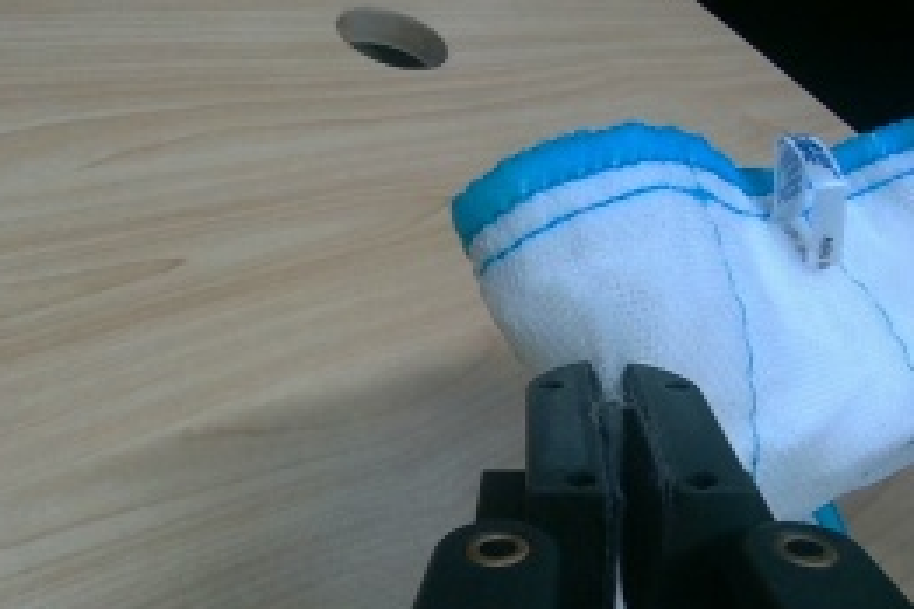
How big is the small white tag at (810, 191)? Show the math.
Real size ~ 2.5 cm
Endpoints: (810, 138), (810, 264)
Size in pixels = 264 - 138 = 126 px
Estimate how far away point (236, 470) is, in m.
0.19
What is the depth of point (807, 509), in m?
0.12
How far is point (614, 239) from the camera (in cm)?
9.5
